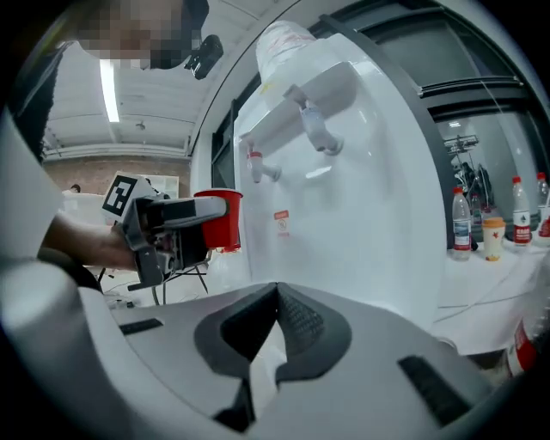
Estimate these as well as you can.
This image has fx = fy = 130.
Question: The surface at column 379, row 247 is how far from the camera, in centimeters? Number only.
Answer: 11.6

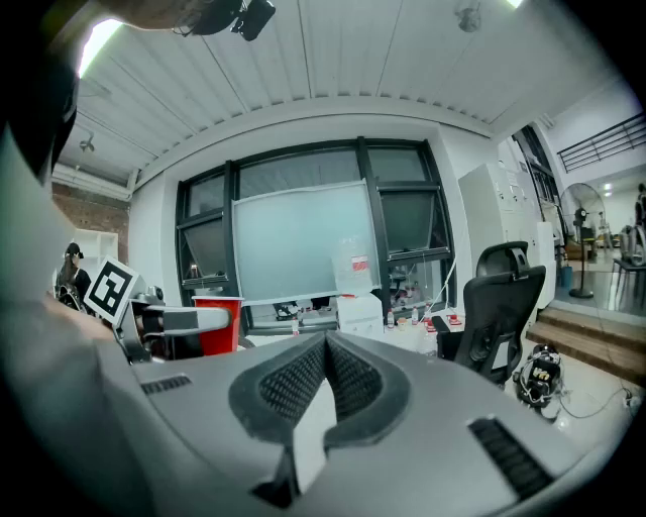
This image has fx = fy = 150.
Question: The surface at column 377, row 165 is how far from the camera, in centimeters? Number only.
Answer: 171.9

